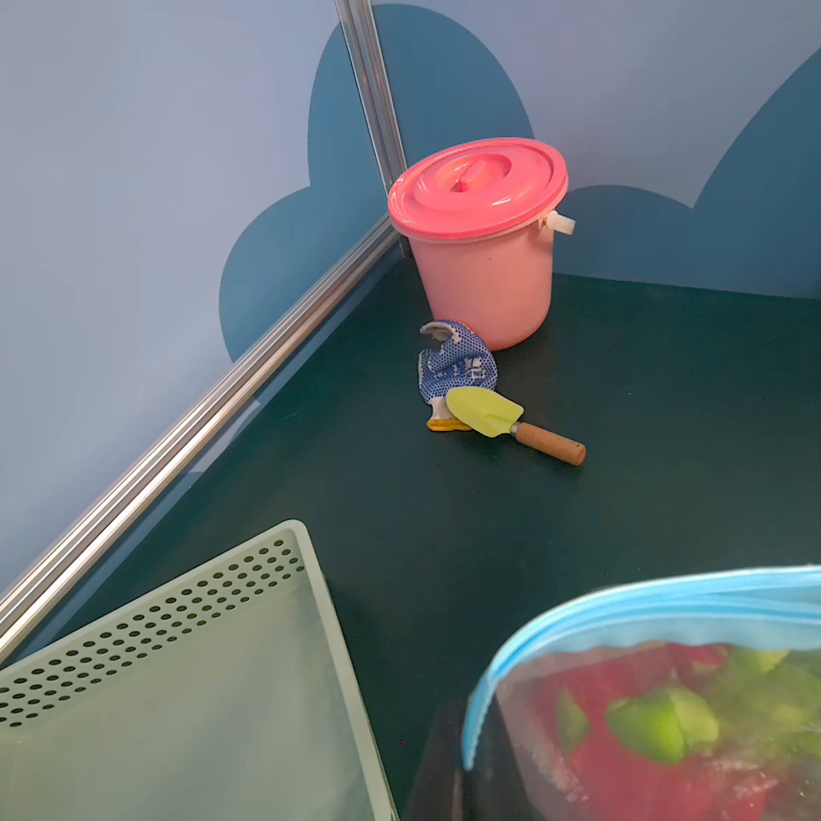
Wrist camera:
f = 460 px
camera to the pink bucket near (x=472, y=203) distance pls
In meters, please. about 0.500 meters
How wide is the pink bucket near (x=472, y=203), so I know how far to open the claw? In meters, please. about 0.171 meters
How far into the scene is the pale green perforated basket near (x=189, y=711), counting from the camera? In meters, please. about 0.399 meters
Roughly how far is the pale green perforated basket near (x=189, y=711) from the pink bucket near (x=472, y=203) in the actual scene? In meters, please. about 0.533 meters
